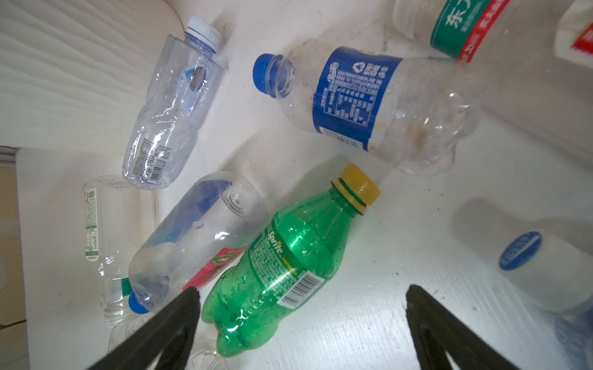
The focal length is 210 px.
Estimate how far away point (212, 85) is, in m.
0.23
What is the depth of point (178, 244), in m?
0.18
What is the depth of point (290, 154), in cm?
20.3
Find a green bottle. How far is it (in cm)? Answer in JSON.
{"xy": [289, 256], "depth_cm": 13.7}
